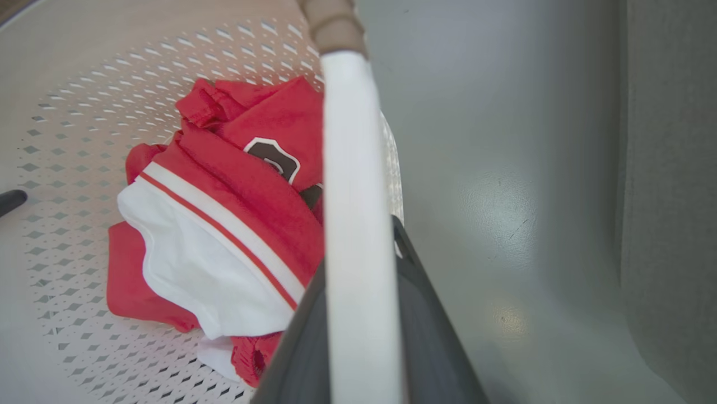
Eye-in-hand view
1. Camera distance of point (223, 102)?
17.6 centimeters
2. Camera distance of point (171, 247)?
15.2 centimeters
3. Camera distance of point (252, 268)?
13.3 centimeters
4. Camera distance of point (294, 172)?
16.1 centimeters
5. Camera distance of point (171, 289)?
16.2 centimeters
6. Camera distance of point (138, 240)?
18.7 centimeters
